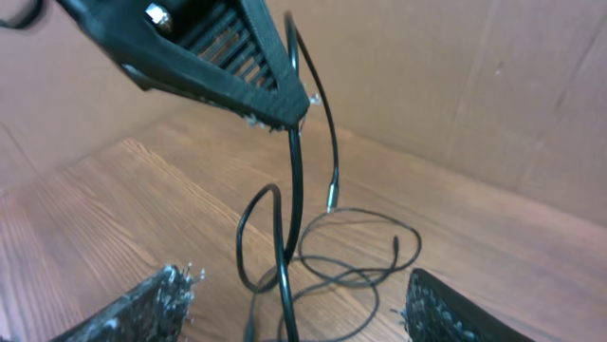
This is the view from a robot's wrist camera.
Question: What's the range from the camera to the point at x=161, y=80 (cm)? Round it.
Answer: about 12 centimetres

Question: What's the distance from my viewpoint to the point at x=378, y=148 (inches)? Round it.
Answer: about 29 inches

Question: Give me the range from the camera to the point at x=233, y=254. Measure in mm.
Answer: about 534 millimetres

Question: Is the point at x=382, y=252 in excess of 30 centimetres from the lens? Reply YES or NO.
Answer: YES

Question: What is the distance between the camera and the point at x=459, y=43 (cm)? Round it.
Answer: about 54 centimetres

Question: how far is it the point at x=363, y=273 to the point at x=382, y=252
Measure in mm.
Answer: about 53 millimetres

